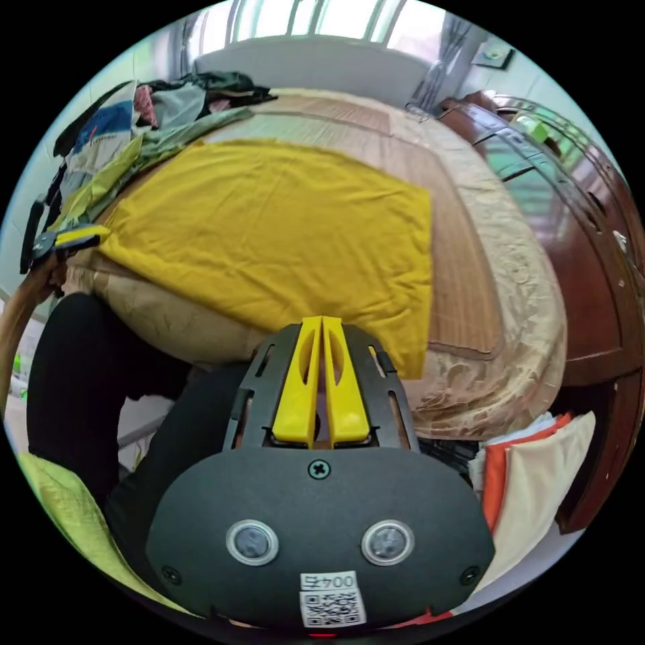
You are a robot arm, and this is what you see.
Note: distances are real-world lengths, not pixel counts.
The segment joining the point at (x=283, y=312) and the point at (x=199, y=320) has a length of 11.2 centimetres.
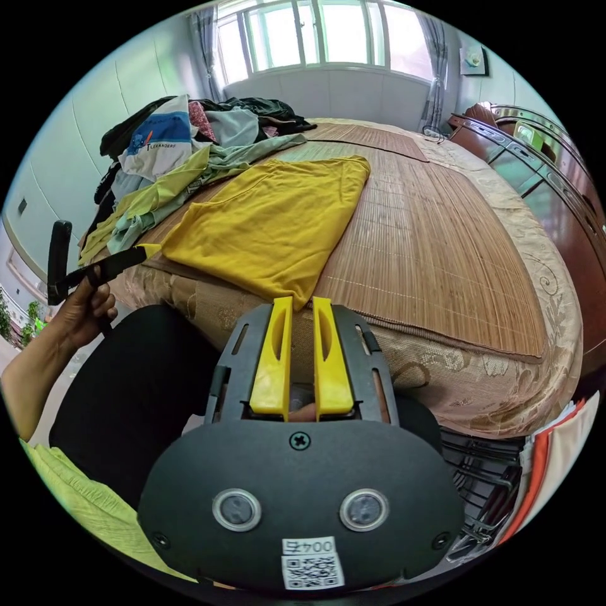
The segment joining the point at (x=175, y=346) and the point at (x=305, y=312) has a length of 21.7 centimetres.
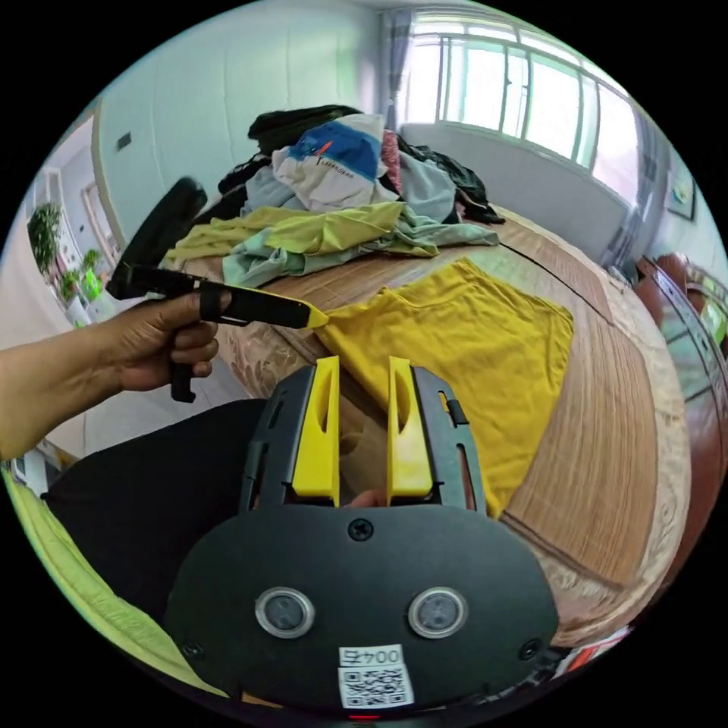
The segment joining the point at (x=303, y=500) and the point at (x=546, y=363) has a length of 40.1 centimetres.
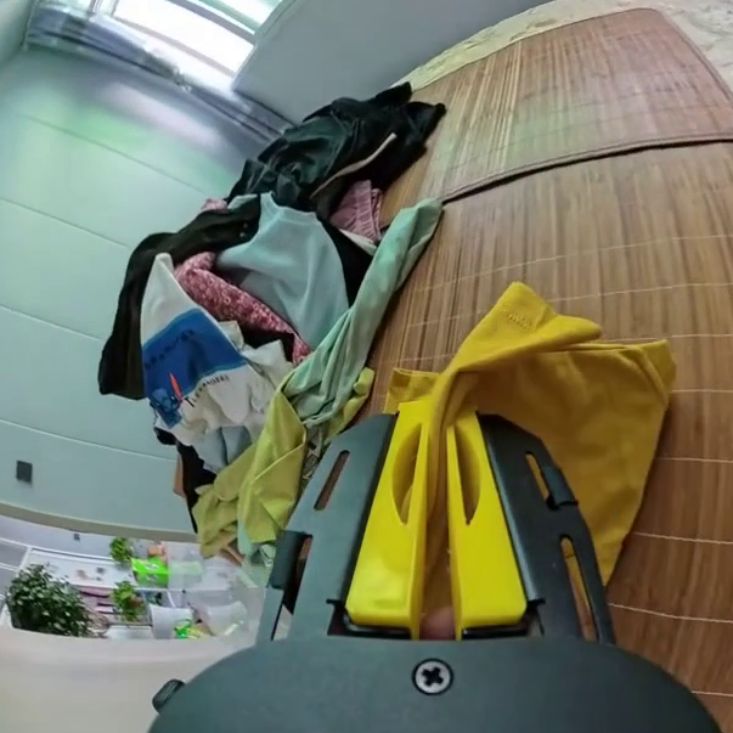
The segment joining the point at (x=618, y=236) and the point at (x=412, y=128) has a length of 69.4 centimetres.
